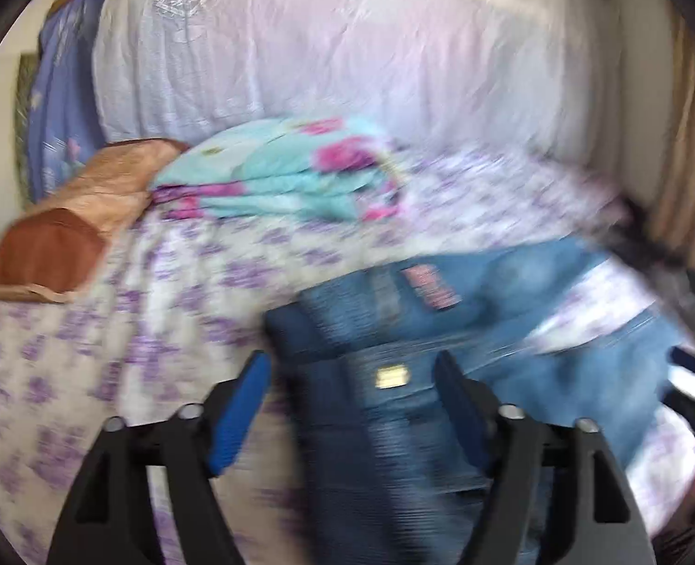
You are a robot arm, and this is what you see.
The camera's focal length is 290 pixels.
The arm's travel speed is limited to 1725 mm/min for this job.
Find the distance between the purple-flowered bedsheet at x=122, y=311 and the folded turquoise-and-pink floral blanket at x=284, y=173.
Roughly 30.1cm.
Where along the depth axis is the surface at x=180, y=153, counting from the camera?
56.9cm.
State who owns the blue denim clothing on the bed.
Can't tell from the photo.
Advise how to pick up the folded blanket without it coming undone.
Grip all the folded layers together.
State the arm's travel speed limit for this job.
1725 mm/min
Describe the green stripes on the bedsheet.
The bedsheet has purple flowers on a pale background, not green stripes.
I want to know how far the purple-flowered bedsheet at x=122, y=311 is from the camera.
22.5cm.
